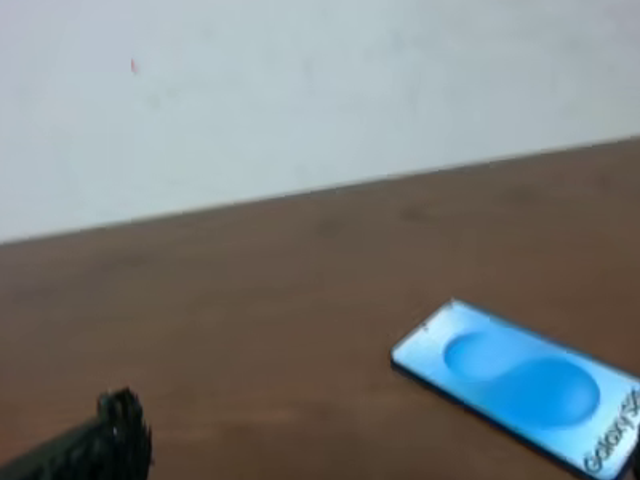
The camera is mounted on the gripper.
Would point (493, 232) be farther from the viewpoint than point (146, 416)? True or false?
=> true
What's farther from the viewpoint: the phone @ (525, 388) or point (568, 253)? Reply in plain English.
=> Point (568, 253), by depth.
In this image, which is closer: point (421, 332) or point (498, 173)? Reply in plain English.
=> It's point (421, 332).
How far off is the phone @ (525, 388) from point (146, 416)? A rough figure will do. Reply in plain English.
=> Looks like 244 mm.
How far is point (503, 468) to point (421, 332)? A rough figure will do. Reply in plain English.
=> approx 113 mm
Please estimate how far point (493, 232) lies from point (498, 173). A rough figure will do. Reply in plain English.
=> I get 135 mm.
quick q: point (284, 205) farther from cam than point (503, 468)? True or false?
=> true
